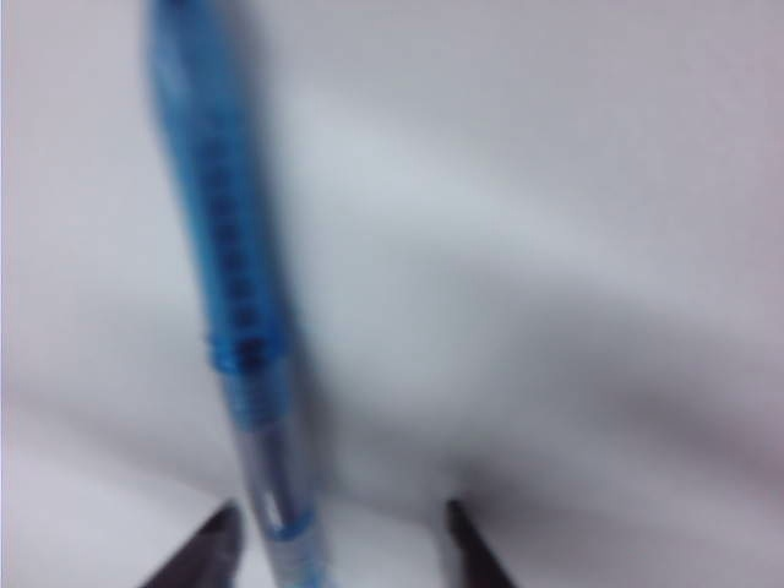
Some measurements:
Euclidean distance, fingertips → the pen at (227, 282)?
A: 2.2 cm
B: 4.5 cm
B

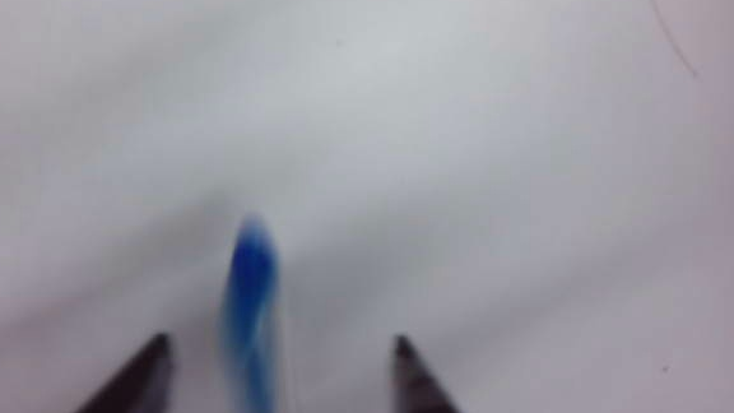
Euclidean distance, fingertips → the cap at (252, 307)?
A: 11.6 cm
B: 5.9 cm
B

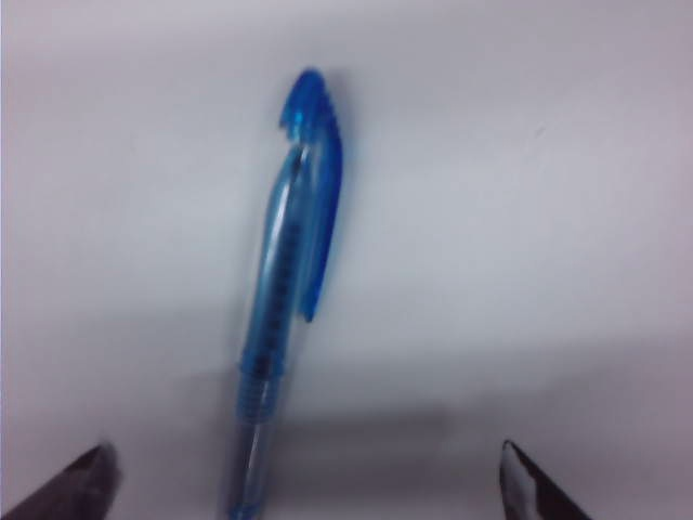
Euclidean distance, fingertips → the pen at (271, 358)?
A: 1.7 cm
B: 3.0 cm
B

